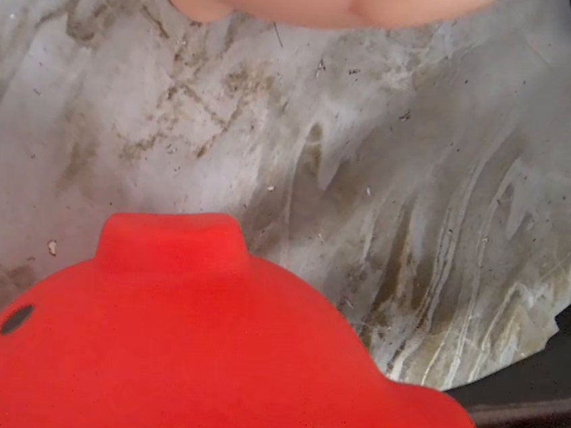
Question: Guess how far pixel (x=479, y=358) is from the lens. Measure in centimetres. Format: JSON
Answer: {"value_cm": 22.1}

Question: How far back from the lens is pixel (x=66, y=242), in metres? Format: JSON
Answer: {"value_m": 0.131}

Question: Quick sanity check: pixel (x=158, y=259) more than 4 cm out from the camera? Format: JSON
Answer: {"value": true}

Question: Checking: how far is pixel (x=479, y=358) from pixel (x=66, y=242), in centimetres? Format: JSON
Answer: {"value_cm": 18.3}

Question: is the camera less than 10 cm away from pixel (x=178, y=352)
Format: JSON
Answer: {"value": true}

